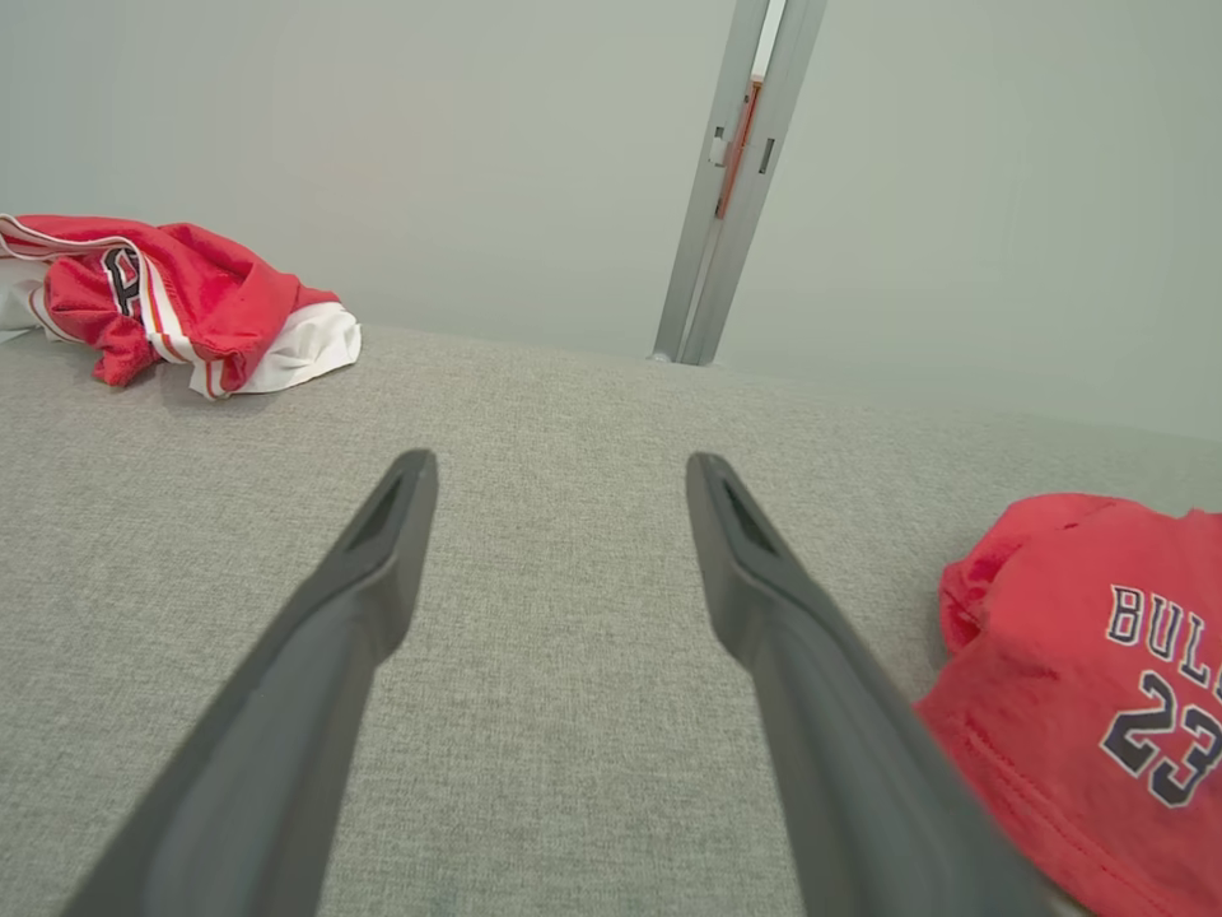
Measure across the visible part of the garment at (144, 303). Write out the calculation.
Real span: about 20.6 cm
Edges: (9, 286), (358, 332)
Span in the image = sqrt((358 - 9)^2 + (332 - 286)^2) = 352 px
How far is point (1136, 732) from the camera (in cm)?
17.4
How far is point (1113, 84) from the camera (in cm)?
59.8
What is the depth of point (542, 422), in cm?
35.0
